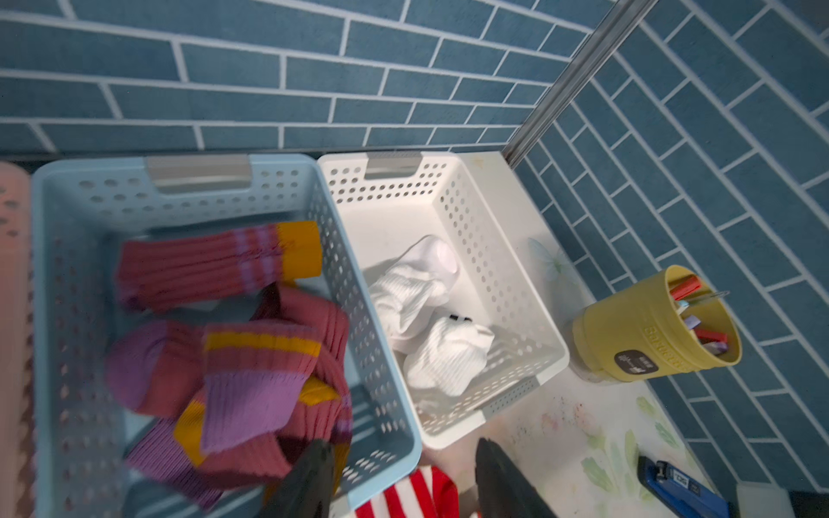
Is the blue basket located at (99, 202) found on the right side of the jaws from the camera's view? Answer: No
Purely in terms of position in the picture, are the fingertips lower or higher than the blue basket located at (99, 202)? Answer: Lower
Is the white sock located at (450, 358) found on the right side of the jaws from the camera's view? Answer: Yes
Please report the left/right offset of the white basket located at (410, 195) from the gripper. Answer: Right: 0.007 metres
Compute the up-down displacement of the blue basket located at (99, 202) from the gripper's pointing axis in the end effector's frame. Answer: Up: 0.032 metres
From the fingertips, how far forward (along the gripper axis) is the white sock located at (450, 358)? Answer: About 0.159 metres
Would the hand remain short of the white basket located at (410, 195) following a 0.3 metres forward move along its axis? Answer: Yes
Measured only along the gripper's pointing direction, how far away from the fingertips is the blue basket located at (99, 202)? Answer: About 0.179 metres
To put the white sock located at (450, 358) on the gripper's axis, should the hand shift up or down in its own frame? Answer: Down
